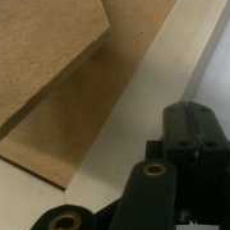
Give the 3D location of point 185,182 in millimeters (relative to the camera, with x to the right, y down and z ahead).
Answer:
(20, 19, 77)

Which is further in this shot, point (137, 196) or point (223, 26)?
point (223, 26)

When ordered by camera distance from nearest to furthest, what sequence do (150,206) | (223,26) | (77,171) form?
1. (150,206)
2. (77,171)
3. (223,26)

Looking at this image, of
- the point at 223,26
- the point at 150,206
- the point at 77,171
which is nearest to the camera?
the point at 150,206

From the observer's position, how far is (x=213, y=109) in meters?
0.119

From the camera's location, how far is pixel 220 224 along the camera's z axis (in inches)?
3.01

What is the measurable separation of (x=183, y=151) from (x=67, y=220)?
0.034 meters

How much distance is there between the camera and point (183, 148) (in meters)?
0.075

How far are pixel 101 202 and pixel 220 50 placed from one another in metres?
0.088

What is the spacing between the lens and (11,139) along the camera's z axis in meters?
0.142

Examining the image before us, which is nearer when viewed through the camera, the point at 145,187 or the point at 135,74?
the point at 145,187

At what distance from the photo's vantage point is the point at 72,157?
121mm

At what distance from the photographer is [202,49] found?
4.91 inches

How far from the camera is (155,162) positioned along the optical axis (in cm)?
7.4

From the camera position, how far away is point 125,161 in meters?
0.108

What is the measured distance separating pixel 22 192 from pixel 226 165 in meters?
0.077

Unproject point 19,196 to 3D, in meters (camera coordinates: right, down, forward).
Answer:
(-0.035, 0.030, 0.110)

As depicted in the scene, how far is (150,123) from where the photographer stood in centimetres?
11.4

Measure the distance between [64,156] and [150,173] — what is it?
5.9 cm

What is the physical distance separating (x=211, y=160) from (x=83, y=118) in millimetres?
76

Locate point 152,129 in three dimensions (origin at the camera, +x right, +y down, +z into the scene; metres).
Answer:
(0.016, 0.006, 0.111)

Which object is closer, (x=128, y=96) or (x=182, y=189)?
(x=182, y=189)

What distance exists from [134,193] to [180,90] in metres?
0.064
